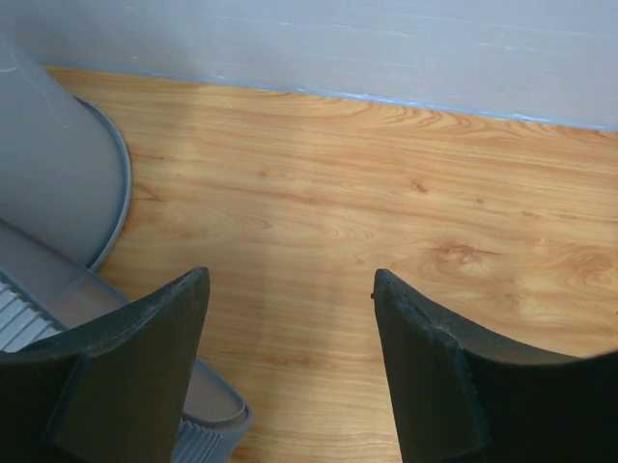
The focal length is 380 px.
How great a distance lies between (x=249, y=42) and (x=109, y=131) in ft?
0.535

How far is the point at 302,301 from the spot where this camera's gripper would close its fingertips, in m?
0.179

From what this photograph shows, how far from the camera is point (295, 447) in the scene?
287mm

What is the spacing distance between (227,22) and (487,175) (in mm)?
275

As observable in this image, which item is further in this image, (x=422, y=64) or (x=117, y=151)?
(x=117, y=151)

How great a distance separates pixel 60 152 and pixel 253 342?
21.1 centimetres

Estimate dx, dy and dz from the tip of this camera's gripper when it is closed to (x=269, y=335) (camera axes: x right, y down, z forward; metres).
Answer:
(-0.024, 0.069, 0.165)

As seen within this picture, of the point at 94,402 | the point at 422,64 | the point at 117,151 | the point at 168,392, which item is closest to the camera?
the point at 94,402

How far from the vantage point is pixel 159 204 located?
0.354 meters

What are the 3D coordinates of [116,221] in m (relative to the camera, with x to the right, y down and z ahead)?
(-0.177, -0.007, 0.347)

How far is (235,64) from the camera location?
1.216 ft

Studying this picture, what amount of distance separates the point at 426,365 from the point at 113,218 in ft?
1.096

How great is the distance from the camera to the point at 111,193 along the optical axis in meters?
0.341

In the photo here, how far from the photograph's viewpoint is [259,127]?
1.245ft

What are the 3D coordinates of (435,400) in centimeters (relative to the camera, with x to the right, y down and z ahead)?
(2.8, 3.6, 7.9)

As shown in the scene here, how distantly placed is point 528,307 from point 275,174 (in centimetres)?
25.3

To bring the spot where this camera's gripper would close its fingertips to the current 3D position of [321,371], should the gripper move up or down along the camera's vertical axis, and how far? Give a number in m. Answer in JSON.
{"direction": "down", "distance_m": 0.096}

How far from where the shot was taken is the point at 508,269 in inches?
12.87

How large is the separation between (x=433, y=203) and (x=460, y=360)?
11.80 inches

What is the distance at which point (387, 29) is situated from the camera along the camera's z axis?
12.03 inches

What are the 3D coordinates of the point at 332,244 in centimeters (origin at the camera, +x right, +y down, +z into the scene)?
(2.4, 1.4, 33.8)

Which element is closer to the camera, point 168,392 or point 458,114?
point 168,392

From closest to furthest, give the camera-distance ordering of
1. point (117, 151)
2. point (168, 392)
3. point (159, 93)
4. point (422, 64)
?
point (168, 392)
point (422, 64)
point (117, 151)
point (159, 93)

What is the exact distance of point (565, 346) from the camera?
0.306 metres

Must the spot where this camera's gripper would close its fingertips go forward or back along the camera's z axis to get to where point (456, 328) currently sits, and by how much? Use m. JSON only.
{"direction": "back", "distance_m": 0.062}

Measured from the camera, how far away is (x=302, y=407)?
296 millimetres

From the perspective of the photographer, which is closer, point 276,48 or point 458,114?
point 276,48
